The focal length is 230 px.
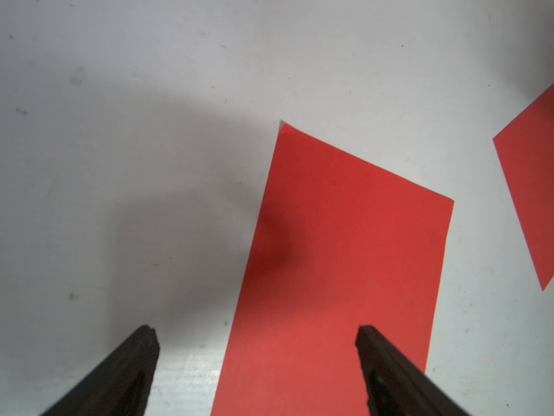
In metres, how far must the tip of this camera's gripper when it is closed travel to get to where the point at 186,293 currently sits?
0.04

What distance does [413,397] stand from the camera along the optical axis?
6.6cm

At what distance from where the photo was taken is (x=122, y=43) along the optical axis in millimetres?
95

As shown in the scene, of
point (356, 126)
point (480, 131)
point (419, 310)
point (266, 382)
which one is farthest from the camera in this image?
point (480, 131)

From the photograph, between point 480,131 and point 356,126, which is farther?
point 480,131

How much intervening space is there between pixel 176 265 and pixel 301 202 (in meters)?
0.07

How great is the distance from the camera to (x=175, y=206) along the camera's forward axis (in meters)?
0.10

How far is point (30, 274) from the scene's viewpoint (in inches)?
3.25

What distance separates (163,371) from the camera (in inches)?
4.04

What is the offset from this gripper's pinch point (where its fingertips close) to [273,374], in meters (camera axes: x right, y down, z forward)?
(0.006, 0.034, 0.029)

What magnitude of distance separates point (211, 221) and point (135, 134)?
4.9 cm

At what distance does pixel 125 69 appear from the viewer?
95 mm

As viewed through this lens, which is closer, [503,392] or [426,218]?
[426,218]

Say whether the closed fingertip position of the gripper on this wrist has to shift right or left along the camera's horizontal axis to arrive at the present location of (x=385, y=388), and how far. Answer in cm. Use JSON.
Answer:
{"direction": "right", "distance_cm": 4.4}

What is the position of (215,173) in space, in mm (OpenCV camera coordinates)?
(-31, -16, 112)

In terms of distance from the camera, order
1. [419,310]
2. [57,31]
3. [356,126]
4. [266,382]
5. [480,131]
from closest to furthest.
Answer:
[57,31] < [266,382] < [356,126] < [419,310] < [480,131]

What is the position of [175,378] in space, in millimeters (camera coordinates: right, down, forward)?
(-47, 73, 105)

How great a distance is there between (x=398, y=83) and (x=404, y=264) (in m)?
0.11

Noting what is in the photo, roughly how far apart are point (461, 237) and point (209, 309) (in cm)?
19.0

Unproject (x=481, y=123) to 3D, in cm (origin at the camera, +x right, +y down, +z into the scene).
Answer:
(16.2, -6.4, 19.9)

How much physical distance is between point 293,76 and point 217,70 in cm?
4.2

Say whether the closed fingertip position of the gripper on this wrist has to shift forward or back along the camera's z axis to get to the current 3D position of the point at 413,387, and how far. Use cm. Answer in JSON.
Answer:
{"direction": "back", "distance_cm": 2.8}

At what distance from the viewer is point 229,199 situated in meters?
0.12

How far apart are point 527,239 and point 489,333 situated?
8.9 cm

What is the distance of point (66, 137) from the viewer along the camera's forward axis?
0.285ft

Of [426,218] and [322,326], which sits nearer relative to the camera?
[322,326]

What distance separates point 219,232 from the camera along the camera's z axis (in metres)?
0.11
